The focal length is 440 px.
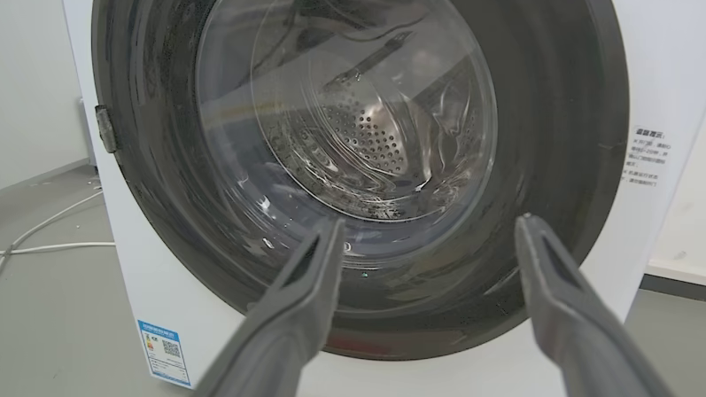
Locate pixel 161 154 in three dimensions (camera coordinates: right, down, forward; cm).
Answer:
(-19.7, -4.6, 49.3)

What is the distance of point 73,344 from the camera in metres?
0.849

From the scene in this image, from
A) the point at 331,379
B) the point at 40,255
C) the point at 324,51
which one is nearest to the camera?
the point at 324,51

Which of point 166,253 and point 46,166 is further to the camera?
point 46,166

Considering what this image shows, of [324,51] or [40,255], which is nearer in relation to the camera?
[324,51]

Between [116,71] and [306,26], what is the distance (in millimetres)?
193

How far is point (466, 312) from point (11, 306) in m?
0.944

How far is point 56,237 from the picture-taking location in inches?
46.15

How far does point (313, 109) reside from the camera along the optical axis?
1.574 ft

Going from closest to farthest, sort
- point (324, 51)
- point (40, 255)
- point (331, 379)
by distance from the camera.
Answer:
point (324, 51)
point (331, 379)
point (40, 255)

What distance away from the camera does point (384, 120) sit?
45.5 cm

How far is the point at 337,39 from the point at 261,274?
0.859ft

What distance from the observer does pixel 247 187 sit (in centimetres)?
51.1

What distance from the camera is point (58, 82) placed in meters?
1.262

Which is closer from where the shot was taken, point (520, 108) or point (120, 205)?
point (520, 108)

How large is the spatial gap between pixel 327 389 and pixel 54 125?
1113 millimetres

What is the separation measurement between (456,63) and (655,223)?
0.732ft

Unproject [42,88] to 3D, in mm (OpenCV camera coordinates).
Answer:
(-777, -279, 1225)

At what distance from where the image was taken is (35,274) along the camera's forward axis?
104.1cm

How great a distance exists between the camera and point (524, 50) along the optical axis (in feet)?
1.033

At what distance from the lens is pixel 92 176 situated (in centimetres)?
147.2

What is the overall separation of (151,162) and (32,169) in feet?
3.241

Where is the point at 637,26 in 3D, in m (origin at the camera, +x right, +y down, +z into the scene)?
(0.211, -0.130, 0.299)
